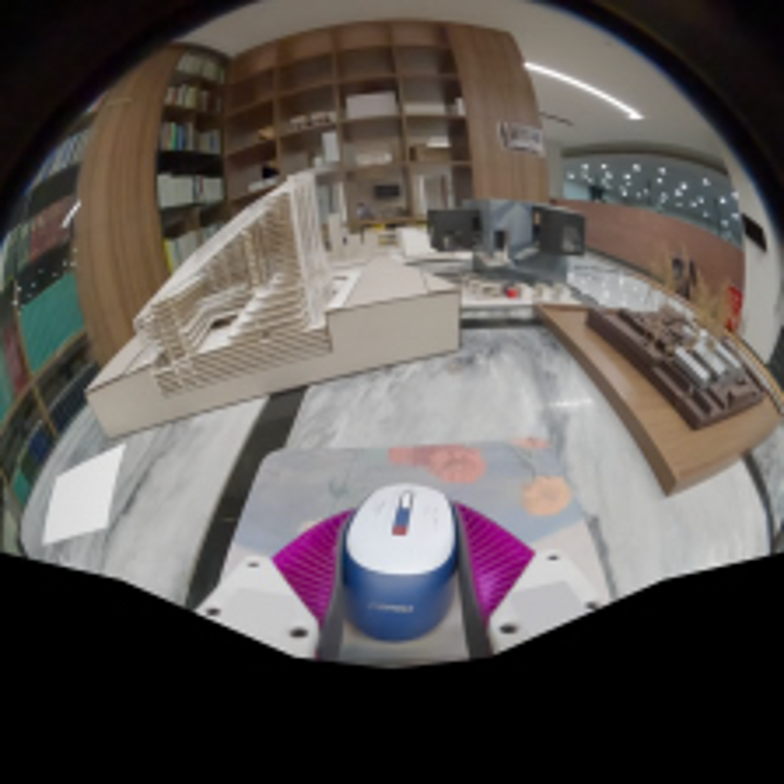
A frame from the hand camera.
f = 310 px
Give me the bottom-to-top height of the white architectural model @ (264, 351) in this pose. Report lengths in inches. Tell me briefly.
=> It's 8.9 inches tall.
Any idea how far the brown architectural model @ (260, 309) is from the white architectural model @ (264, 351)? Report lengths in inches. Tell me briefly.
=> Somewhere around 1.9 inches.
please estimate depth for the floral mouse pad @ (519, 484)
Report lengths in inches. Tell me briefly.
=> Looks like 8.6 inches.
